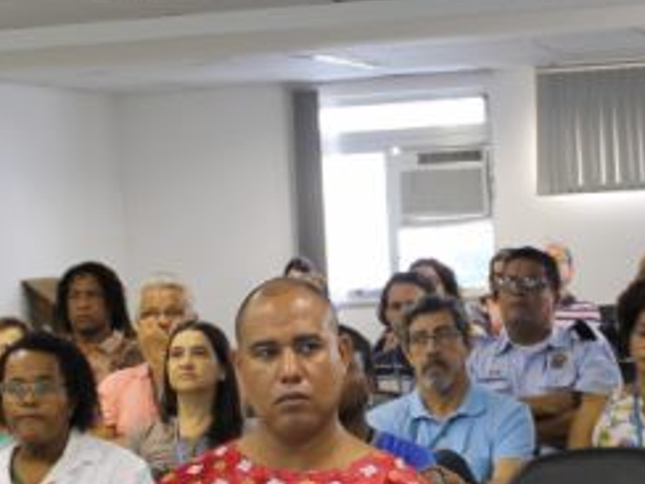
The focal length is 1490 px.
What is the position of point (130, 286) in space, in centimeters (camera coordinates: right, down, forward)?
(-156, 36, 1234)

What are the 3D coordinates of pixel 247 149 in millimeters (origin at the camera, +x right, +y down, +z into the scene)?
(-600, -748, 12031)

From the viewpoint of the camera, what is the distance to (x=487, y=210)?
11.8m

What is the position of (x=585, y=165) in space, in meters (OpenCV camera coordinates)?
(2.00, -0.58, 11.17)

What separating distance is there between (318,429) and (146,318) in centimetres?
342

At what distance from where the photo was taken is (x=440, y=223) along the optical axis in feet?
39.2

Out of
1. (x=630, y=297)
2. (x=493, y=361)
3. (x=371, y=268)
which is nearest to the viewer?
(x=630, y=297)

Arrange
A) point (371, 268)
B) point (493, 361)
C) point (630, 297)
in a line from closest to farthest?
1. point (630, 297)
2. point (493, 361)
3. point (371, 268)

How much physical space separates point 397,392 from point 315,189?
5152mm

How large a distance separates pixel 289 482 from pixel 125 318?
14.5 ft

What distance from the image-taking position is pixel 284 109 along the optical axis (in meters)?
12.0

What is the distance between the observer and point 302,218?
12019mm

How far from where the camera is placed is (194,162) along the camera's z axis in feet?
39.7

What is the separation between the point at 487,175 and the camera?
1175 centimetres

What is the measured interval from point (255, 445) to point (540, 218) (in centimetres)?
896

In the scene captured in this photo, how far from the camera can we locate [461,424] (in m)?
4.63

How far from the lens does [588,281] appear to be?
11.3 meters

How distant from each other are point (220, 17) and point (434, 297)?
3770 mm

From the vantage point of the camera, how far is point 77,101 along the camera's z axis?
11.6 meters

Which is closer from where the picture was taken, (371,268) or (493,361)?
(493,361)

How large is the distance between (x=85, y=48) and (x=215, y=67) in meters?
1.70
